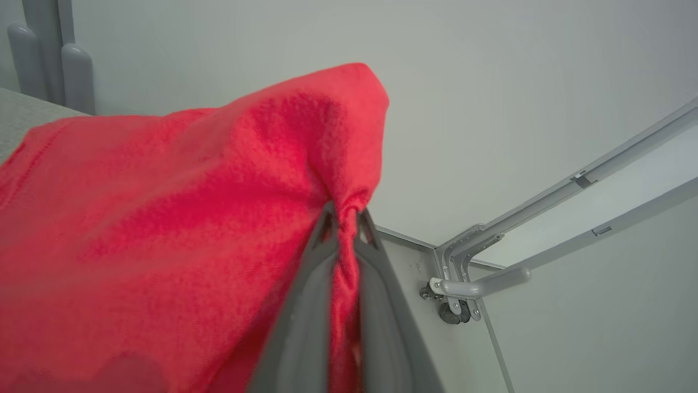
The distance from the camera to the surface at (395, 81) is 48.5cm.
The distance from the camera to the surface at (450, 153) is 62.6cm.
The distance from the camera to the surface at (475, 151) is 62.9cm.
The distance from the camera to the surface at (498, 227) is 81.0cm.
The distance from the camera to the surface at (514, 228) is 79.6cm.
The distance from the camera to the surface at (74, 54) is 39.1cm.
